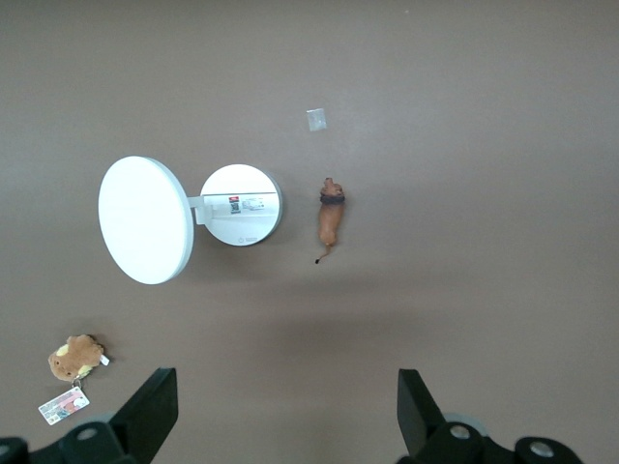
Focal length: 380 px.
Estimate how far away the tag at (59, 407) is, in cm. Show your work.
Physical size ≈ 7.7 cm
Edges: (44, 417), (83, 394)
Apparent size = √((83 - 44)² + (417 - 394)²) = 45 px
Distance = focal length × physical size / apparent size = 380 × 7.7 / 45 = 65.0 cm
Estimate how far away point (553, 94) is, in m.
0.517
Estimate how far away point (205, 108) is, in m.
0.557
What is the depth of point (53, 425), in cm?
63.8
